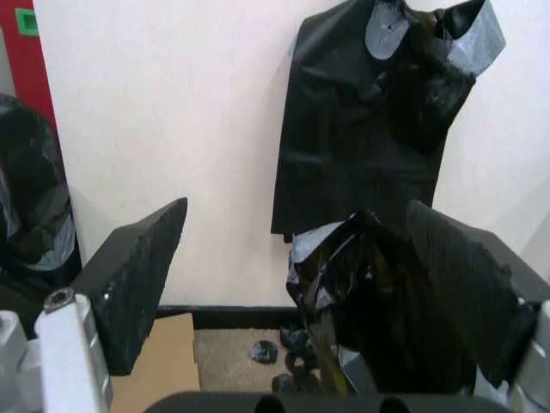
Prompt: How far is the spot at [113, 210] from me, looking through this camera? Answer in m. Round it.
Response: 0.59 m.

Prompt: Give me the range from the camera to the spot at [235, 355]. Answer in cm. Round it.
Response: 65 cm.

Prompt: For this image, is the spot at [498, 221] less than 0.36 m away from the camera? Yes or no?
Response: No.

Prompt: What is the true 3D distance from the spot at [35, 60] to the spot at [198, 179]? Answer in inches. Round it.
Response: 17 in.

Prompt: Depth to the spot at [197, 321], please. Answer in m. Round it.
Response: 0.69 m.

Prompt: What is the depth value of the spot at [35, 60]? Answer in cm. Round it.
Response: 62 cm.

